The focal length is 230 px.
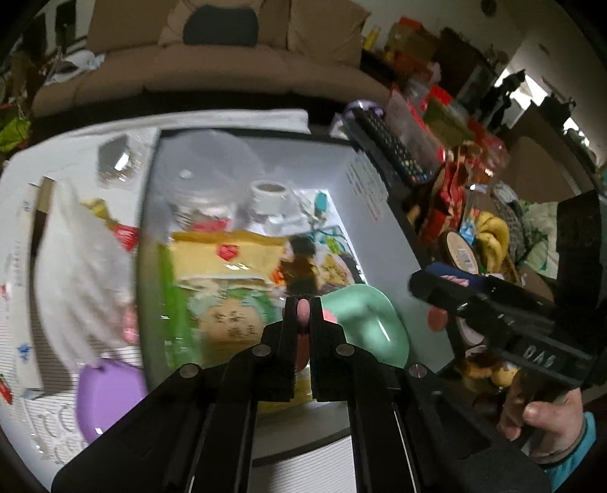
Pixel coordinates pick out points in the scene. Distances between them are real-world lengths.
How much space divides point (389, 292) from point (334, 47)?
4.825 ft

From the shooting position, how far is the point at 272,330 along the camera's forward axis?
93mm

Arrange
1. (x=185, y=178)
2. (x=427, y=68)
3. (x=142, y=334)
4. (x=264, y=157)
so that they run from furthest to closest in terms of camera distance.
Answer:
(x=427, y=68)
(x=264, y=157)
(x=185, y=178)
(x=142, y=334)

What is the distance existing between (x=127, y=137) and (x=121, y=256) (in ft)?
0.83

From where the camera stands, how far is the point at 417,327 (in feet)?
0.83

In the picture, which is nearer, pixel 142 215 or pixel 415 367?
pixel 415 367

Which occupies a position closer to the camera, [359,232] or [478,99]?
[359,232]

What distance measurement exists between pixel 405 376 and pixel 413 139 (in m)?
0.40

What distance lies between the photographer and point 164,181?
0.19 metres

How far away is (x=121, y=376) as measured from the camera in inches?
6.57

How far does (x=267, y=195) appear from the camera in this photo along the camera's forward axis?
308 millimetres

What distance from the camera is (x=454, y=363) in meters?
0.19

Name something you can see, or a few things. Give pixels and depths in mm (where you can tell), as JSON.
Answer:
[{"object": "grey box", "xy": [362, 199], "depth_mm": 336}, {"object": "long white carton", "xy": [21, 242]}, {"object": "white crumpled bag", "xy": [79, 265]}, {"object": "mint green case", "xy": [364, 322], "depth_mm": 281}, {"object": "purple case", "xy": [106, 394]}]

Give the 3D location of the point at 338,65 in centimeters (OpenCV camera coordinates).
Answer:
(21.7, -107.7, 108.9)

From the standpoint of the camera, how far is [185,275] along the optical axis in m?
0.23

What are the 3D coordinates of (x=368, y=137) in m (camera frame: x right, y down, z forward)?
(0.113, -0.184, 0.358)

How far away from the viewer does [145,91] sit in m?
0.60

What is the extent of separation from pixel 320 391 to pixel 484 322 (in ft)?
0.31
